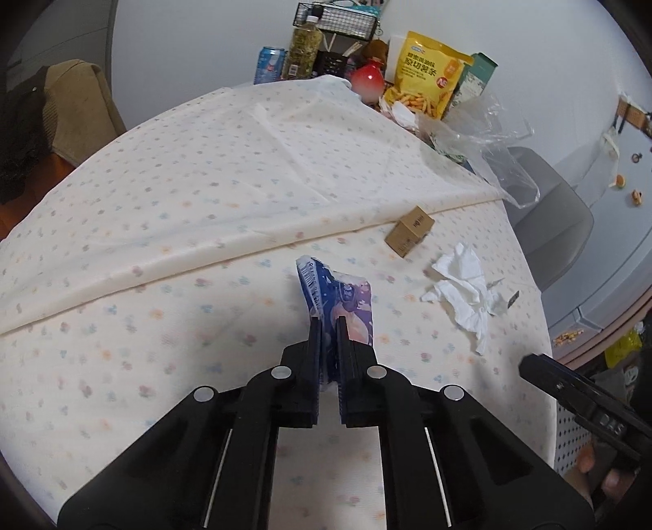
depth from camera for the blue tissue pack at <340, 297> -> I'd estimate 5.3 inches.
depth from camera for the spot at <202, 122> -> I'd estimate 12.1 inches.
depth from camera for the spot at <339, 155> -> I'd estimate 13.1 inches.
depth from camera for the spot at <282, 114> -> I'd estimate 14.2 inches.
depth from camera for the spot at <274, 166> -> I'd estimate 10.7 inches.
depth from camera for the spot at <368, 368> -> I'd estimate 3.1 inches.
